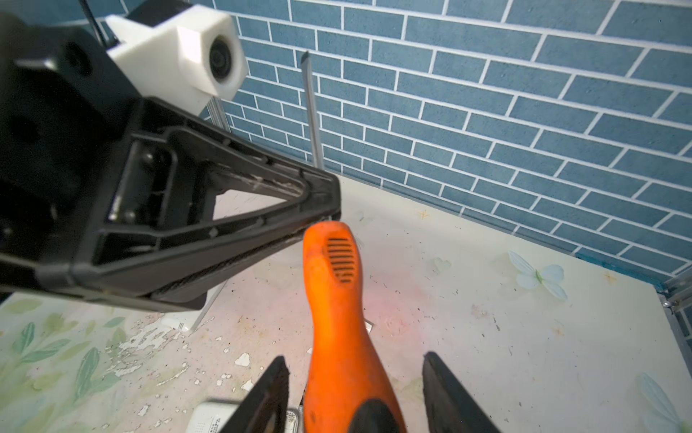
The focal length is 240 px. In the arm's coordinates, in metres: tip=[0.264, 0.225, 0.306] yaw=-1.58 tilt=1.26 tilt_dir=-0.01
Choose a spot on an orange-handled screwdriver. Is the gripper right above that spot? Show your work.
Orange-handled screwdriver: pixel (335, 296)
Spot straight below the gripper: (349, 366)
Gap right in the image ≈ -0.005 m
Gap up in the image ≈ 0.011 m
Image right, in the arm's axes = (cos(yaw), sin(yaw)) = (cos(-1.58), sin(-1.58)) = (-0.009, -1.000)
Image up, in the arm's axes = (-sin(yaw), cos(yaw)) = (1.000, -0.009)
Move = gap right × image right + gap up × image up = -0.005 × (-0.009, -1.000) + 0.011 × (1.000, -0.009) = (0.011, 0.005) m
New position = tip + move = (0.264, 0.225) + (0.011, 0.005) = (0.275, 0.230) m
Length of the move = √(0.011² + 0.005²) = 0.012 m
Lined up (within 0.02 m)? 0.012 < 0.02, so yes
